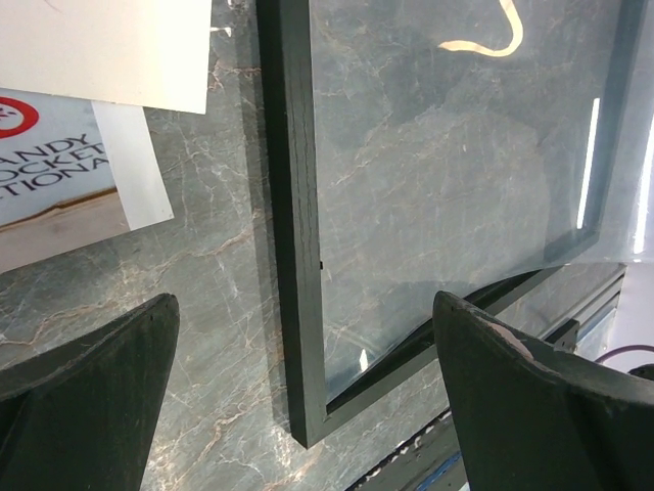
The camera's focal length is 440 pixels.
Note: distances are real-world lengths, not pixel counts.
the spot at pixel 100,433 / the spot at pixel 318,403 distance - 6 inches
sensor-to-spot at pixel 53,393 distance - 3 inches
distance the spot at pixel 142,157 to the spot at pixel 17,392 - 4 inches
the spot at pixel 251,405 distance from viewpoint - 9 inches
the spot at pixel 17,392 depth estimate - 3 inches
